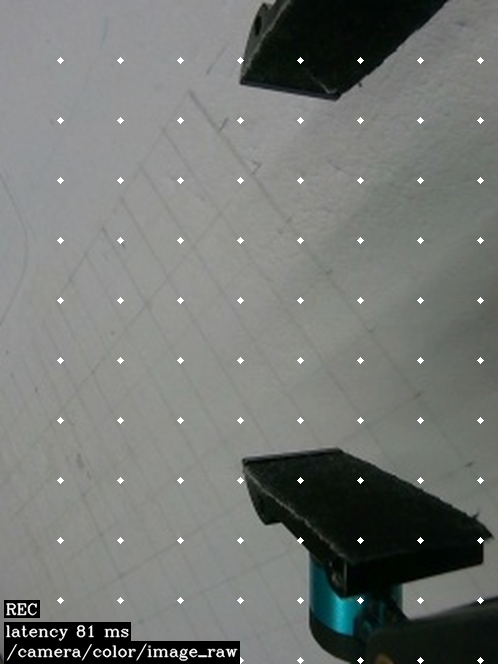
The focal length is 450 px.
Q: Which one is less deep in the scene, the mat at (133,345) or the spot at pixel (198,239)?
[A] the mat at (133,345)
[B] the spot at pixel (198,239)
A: B
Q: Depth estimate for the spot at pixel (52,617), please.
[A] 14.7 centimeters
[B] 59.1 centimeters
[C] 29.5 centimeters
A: C
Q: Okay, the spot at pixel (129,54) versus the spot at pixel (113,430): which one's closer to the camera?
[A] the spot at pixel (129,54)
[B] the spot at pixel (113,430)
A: A
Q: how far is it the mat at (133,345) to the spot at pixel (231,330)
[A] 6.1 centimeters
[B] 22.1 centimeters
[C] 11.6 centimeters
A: A
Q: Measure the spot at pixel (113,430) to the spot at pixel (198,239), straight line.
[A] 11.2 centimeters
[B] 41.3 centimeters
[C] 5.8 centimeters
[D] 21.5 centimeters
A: A
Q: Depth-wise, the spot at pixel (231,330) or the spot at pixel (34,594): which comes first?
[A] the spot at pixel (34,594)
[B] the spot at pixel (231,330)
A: B
